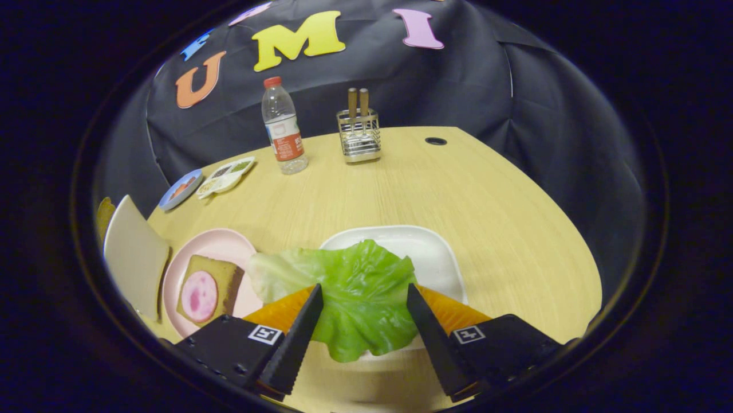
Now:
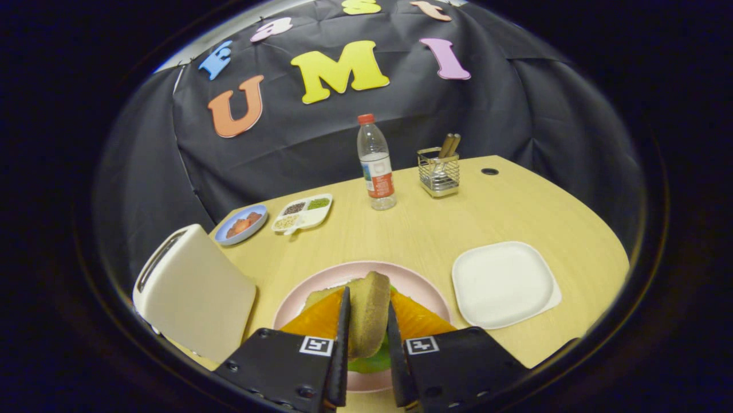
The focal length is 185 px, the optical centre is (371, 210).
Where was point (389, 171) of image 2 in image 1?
[291, 133]
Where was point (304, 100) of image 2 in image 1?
[256, 68]
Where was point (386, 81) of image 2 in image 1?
[341, 47]
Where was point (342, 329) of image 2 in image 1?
on the gripper
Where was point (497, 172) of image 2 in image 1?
[444, 142]
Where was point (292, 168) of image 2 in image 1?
[237, 133]
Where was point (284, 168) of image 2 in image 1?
[230, 133]
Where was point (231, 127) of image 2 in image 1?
[189, 99]
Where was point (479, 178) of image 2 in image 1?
[418, 146]
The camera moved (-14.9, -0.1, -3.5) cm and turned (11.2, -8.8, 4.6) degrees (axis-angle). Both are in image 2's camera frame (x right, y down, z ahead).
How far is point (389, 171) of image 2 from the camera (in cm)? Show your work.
Same point in image 1: (291, 133)
Lens distortion: too large to triangulate
Depth by eye: about 37.9 cm
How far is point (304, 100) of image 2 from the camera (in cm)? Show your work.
Same point in image 1: (256, 68)
Lens distortion: too large to triangulate
Depth by eye: about 57.3 cm
